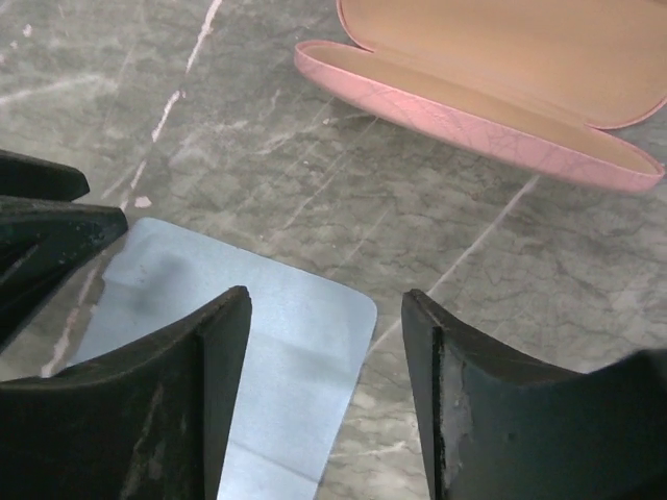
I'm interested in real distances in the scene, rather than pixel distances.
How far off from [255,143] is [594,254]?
0.178 meters

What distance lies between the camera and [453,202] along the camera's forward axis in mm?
204

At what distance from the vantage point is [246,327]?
0.475ft

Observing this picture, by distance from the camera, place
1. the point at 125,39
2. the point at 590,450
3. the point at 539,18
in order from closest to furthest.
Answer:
the point at 590,450
the point at 539,18
the point at 125,39

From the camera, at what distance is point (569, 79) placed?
19.7 cm

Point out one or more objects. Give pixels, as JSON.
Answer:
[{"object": "tan-lined pink oblong case", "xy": [460, 103]}]

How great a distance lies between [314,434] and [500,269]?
0.390 ft

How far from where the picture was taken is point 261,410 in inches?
7.70

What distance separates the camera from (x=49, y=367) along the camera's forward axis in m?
0.206

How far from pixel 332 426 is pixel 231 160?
0.142 m

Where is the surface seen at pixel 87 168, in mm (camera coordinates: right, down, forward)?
(-138, -43, 220)

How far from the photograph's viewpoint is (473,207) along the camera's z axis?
0.203 meters

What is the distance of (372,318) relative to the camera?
7.81 inches

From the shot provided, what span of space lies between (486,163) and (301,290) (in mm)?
112

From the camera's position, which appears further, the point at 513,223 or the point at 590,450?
the point at 513,223

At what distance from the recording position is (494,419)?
65 millimetres

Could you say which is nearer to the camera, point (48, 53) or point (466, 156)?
point (466, 156)

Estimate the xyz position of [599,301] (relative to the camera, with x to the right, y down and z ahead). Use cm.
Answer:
(12.2, 2.6, 19.2)
